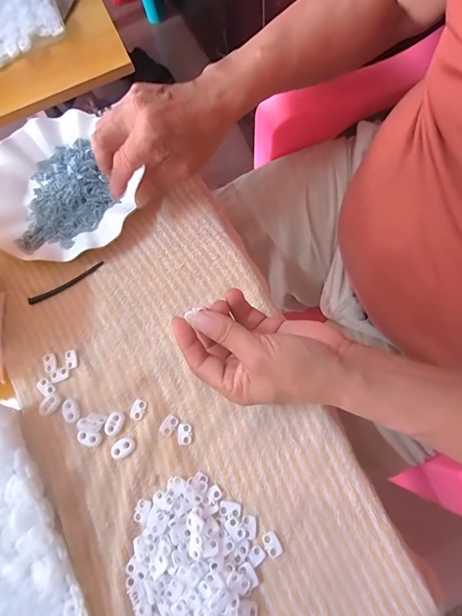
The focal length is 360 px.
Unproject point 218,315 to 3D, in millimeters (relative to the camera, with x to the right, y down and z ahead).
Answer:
(-10, 6, 283)

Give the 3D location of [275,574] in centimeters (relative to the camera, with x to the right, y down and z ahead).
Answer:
(3.6, 21.7, 29.1)

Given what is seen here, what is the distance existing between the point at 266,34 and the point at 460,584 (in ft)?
3.110

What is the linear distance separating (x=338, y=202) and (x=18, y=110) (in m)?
0.437

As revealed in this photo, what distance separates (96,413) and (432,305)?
31.1cm

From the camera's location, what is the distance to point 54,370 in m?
0.354

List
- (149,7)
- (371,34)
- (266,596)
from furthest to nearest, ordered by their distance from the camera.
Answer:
1. (149,7)
2. (371,34)
3. (266,596)

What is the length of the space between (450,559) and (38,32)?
1110mm

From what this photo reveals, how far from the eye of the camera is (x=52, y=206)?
1.294 ft

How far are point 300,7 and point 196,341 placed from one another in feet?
1.098

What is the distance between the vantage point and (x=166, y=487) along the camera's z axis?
1.027 ft

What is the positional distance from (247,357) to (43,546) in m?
0.227

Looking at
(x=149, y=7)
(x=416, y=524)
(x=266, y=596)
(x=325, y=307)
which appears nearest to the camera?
(x=266, y=596)

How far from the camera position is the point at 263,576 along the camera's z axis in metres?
0.290

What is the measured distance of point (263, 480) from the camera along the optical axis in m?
0.312

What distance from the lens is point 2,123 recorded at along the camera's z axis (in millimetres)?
485

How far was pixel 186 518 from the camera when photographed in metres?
0.303

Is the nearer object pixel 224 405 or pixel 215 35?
pixel 224 405

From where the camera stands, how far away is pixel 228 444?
1.054 feet

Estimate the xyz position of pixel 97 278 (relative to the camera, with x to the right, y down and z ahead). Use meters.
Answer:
(-0.142, -0.032, 0.379)

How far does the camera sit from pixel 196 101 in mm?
328

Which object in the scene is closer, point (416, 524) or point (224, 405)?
point (224, 405)
